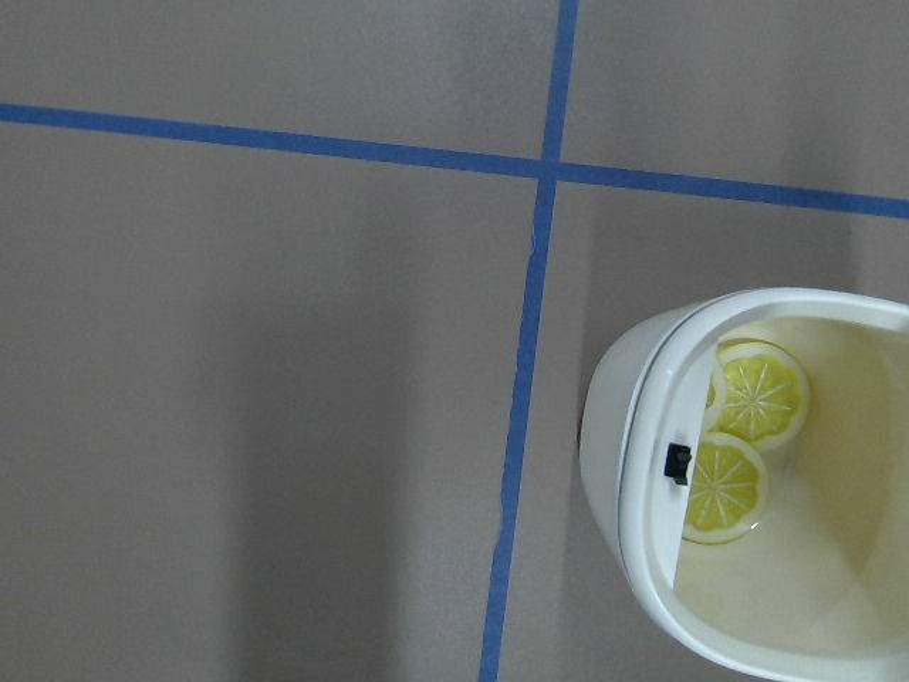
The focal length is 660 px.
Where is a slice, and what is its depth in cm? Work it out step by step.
Pixel: (727, 498)
Edges: (719, 544), (739, 439)
Size in the image = √((739 - 719)² + (544 - 439)²) = 107 px
Real size ≈ 5.6 cm
Distance = focal length × real size / size in the image = 660 × 5.6 / 107 = 34.5 cm
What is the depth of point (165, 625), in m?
0.361
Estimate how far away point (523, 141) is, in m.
0.357
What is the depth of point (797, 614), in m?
0.284
